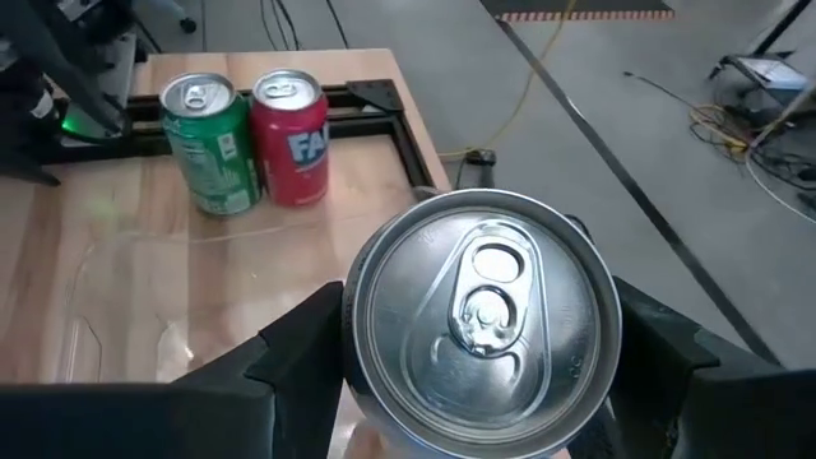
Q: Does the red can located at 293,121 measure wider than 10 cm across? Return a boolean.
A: False
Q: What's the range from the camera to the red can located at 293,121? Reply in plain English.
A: As far as I can tell, the red can located at 293,121 is 32.8 cm from the camera.
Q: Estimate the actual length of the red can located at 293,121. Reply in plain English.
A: The longest side of the red can located at 293,121 is approximately 12.3 cm.
